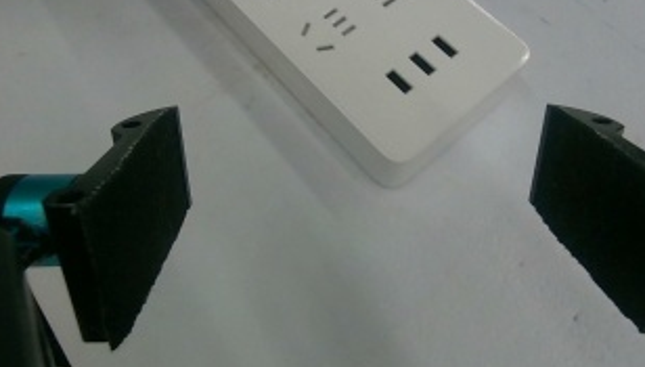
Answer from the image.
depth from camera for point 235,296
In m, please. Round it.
0.19 metres
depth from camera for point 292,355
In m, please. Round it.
0.18 metres
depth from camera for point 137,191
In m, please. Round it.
0.09 metres
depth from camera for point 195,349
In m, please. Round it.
0.18 metres
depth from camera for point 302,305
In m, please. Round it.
0.19 metres
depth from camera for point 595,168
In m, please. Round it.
0.09 metres
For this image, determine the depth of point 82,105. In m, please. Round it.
0.22 metres
